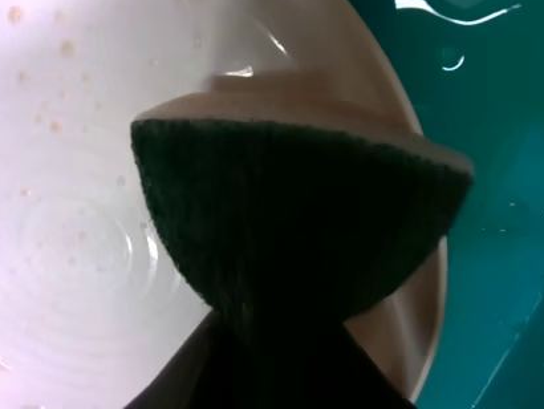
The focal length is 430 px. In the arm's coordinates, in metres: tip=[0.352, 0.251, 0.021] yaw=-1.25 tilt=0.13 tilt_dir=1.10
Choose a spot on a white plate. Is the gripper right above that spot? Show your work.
White plate: at (31, 32)
Spot straight below the gripper: (269, 326)
Gap right in the image ≈ -0.060 m
Gap up in the image ≈ 0.061 m
Image right, in the arm's axes = (cos(yaw), sin(yaw)) = (cos(-1.25), sin(-1.25)) = (0.315, -0.949)
Image up, in the arm's axes = (-sin(yaw), cos(yaw)) = (0.949, 0.315)
Move = gap right · image right + gap up · image up = -0.060 · (0.315, -0.949) + 0.061 · (0.949, 0.315) = (0.039, 0.076) m
New position = tip + move = (0.352, 0.251) + (0.039, 0.076) = (0.391, 0.327) m
Distance to move = √(0.039² + 0.076²) = 0.085 m
Lined up (within 0.02 m)? 0.085 ≥ 0.02, so no
